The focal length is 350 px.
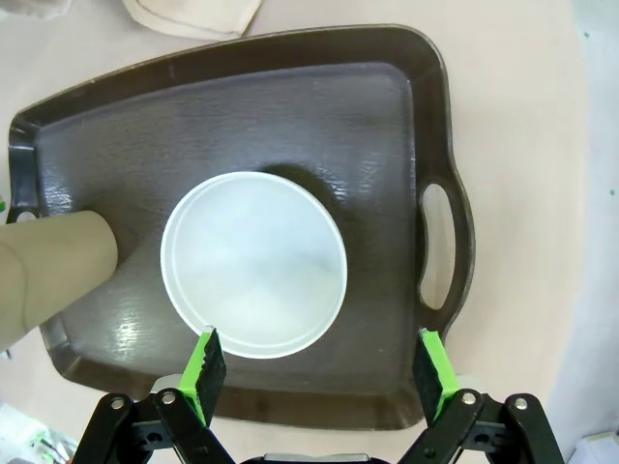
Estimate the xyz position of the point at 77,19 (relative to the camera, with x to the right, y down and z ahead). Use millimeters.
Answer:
(-221, -208, 232)

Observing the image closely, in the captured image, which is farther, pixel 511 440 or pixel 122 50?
pixel 122 50

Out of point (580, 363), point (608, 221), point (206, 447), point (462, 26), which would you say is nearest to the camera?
point (206, 447)

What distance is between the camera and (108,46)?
23.5cm

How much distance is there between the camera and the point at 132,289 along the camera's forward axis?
0.28m

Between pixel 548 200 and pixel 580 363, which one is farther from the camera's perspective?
pixel 580 363

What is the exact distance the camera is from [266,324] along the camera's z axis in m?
0.23

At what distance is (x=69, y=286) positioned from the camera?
0.21 metres

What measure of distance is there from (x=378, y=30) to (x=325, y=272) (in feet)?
0.53

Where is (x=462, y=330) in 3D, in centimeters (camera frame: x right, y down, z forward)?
(11.6, 6.9, 24.5)

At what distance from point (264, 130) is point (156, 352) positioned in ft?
0.72

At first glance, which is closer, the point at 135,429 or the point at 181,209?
the point at 135,429

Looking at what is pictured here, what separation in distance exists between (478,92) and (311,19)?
0.12 meters

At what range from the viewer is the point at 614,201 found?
98.0 centimetres

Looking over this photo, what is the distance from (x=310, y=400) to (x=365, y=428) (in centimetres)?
5.1

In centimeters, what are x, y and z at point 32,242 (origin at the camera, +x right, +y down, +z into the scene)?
(-18.4, 0.2, 18.0)

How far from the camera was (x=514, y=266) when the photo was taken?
0.23 metres

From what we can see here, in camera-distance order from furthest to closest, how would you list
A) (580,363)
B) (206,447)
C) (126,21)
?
(580,363), (126,21), (206,447)

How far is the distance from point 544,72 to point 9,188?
1.601 ft

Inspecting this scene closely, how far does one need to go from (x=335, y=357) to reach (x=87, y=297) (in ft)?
0.79

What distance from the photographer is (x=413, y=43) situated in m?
0.18

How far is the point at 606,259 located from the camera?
1.04 metres

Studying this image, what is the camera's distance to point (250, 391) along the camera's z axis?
0.923ft
